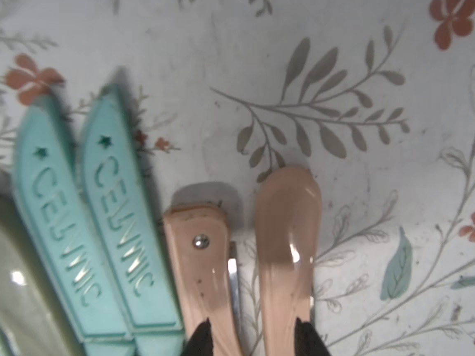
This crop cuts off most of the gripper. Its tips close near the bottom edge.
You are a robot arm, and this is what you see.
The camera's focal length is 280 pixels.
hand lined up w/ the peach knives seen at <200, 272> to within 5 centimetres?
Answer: yes
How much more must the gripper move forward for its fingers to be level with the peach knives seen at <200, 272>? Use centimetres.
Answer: approximately 1.2 centimetres
